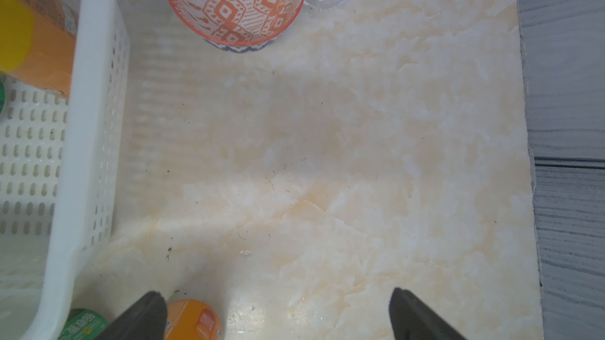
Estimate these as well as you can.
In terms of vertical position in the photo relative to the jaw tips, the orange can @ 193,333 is further down.
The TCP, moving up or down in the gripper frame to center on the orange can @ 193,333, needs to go 10.1 centimeters down.
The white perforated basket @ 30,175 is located 25.3 centimeters from the end effector's fingertips.
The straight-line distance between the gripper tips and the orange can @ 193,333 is 12.7 centimeters.
